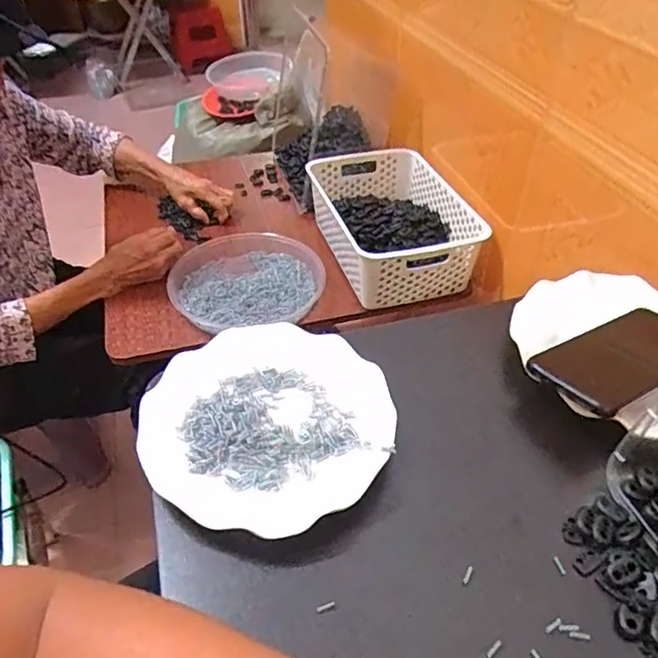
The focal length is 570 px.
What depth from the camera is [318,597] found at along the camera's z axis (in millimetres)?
347

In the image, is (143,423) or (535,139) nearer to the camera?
(143,423)

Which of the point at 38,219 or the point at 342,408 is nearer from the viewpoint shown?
the point at 342,408

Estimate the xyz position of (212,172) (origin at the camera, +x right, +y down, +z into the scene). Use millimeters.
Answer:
(-265, -355, 1290)

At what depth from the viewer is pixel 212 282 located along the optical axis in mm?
922

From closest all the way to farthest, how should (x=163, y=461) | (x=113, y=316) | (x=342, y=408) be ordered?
(x=163, y=461) < (x=342, y=408) < (x=113, y=316)

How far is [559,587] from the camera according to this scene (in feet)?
1.153

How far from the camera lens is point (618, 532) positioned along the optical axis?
372 mm

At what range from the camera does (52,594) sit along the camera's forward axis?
0.287 m

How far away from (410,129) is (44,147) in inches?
28.76

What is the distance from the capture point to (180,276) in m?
0.928

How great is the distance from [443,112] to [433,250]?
1.318 feet

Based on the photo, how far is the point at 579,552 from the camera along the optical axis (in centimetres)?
36.7

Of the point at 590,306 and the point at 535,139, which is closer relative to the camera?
the point at 590,306

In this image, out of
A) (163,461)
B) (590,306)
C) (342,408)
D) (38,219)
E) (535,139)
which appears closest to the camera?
(163,461)

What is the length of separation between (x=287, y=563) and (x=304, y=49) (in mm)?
1289

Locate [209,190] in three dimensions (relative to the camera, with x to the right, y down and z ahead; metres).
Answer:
(-0.219, -0.255, 1.047)

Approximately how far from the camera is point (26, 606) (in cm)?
27.3

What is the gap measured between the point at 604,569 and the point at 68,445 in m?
1.169

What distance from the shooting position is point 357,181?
1.060 meters

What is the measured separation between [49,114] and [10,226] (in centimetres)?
24.1

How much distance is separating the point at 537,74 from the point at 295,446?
0.517 m

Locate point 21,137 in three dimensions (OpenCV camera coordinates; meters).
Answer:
(-0.589, -0.366, 1.091)
